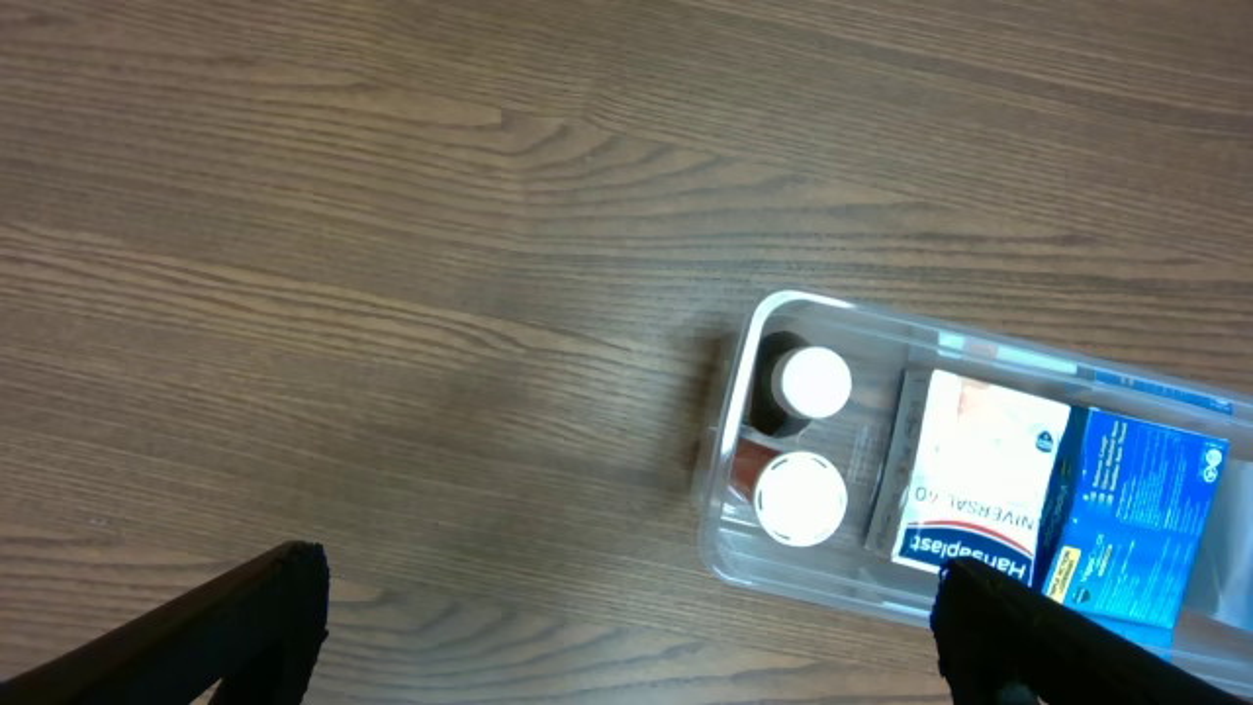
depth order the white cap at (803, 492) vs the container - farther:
the container
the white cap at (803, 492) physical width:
0.034 m
